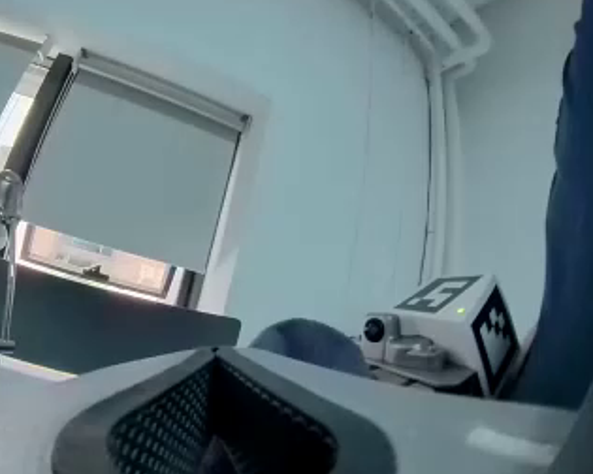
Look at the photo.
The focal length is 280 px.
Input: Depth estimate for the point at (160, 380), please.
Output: 8 cm
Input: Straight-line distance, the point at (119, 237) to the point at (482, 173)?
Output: 200 cm
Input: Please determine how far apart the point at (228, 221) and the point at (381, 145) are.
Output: 87 cm
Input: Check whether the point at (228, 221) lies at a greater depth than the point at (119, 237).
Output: yes
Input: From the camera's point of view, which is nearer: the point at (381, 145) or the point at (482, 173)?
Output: the point at (381, 145)
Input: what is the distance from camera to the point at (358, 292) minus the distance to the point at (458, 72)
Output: -55 cm
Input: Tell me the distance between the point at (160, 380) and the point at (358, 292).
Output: 124 cm
